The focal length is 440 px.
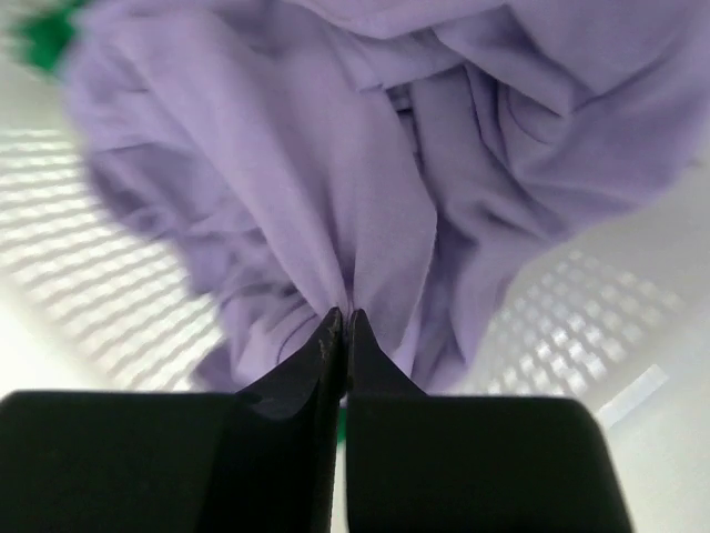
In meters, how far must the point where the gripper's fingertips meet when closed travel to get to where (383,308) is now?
0.013

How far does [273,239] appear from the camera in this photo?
16.4cm

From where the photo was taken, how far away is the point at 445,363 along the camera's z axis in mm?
211

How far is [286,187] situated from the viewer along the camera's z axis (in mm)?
160

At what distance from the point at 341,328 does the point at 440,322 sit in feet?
0.283

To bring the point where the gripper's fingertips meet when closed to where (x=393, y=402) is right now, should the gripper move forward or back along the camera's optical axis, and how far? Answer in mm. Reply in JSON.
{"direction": "back", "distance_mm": 115}

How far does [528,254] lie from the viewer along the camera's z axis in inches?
7.77

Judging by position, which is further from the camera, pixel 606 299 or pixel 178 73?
pixel 606 299

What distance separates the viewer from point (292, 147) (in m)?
0.165

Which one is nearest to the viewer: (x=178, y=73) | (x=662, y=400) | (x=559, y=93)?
(x=559, y=93)

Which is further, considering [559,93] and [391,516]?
[559,93]

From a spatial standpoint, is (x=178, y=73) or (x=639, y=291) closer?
(x=178, y=73)

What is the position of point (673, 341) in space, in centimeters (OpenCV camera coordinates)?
(19.5, 4.9, 27.1)

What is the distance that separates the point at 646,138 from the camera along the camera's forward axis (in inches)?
6.23

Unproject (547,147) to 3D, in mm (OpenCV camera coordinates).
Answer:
(69, -44, 165)

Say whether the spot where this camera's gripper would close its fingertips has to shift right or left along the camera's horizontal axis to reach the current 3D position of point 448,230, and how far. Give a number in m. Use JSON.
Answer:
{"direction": "right", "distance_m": 0.041}

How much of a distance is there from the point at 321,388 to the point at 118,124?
0.576 feet

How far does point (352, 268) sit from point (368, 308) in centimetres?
1.7

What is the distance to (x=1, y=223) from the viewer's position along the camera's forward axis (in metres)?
0.279

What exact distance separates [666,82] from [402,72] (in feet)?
0.296

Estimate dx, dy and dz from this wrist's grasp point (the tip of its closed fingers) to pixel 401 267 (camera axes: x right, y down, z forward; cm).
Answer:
(1.9, -1.8, 0.8)

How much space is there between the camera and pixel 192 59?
0.166 m

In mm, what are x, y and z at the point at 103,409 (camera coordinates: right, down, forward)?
(-20, 11, 34)

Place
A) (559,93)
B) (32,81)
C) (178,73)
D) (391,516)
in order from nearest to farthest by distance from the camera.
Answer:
(391,516) < (559,93) < (178,73) < (32,81)

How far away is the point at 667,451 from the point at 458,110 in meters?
0.263

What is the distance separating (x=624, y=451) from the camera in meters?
0.279

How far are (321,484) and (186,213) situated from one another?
0.178 meters
